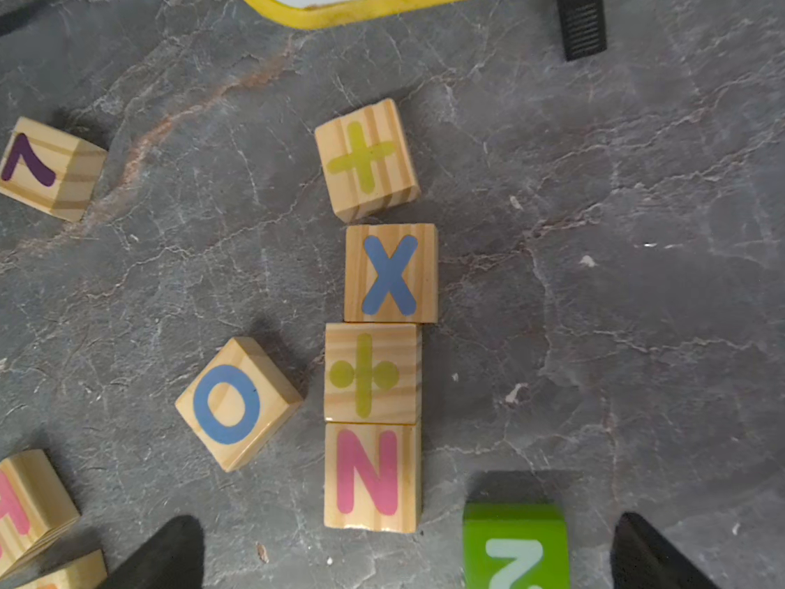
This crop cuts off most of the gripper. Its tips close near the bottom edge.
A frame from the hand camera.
So how far away from us is the block at (240, 398) in this picture? 15.6 cm.
Exercise: find the lateral displacement from the fingertips to the block at (240, 398). 5.7 cm to the left, more or less.
